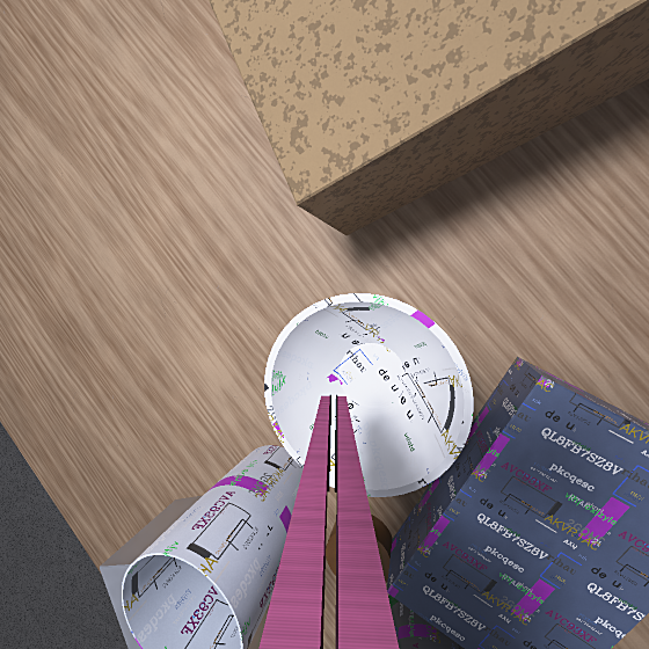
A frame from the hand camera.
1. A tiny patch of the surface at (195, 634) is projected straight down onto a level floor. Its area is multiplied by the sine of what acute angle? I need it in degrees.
0
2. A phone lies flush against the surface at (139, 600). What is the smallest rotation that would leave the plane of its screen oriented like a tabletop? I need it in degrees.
90
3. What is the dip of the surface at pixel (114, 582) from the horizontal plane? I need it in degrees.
0
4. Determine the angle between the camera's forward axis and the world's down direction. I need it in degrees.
18
